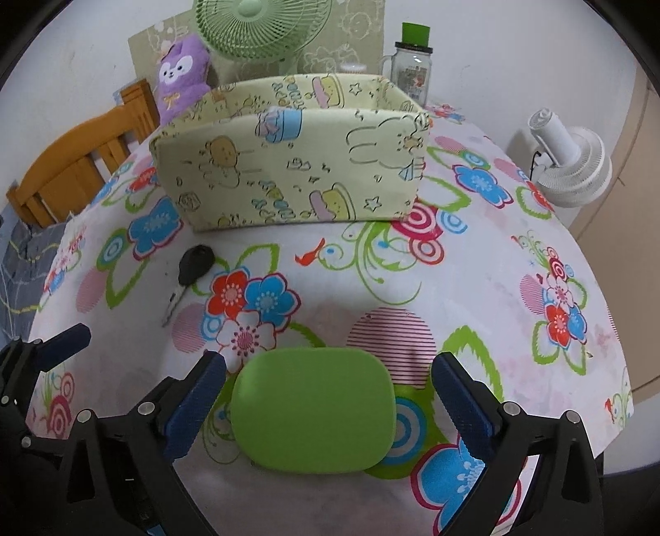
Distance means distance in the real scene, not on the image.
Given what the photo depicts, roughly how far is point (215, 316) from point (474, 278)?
19.5 cm

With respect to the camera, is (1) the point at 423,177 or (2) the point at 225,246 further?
(1) the point at 423,177

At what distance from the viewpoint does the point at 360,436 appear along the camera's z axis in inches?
4.56

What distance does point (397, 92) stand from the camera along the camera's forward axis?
167mm

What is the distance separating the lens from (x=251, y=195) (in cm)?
17.5

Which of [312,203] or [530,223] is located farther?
[530,223]

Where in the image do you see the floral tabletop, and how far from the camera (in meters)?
(474, 268), 0.181 meters

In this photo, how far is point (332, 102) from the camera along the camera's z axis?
23.3 cm

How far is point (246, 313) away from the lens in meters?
0.165

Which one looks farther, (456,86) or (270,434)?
(456,86)

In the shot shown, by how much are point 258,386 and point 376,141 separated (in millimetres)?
164

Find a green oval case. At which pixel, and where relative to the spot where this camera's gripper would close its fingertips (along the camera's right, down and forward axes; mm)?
(312, 410), offset (-10, 33, -5)

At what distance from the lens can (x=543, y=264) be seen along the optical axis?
0.183m

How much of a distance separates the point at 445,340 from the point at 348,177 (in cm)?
12.7

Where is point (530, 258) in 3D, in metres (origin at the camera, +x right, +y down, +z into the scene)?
(0.194, -0.023, 0.187)

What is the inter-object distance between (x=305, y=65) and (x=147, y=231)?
49.8 centimetres

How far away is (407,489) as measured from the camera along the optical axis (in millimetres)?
102

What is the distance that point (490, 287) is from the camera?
17.1 cm

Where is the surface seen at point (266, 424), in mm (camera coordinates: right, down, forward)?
(-33, 77, 119)
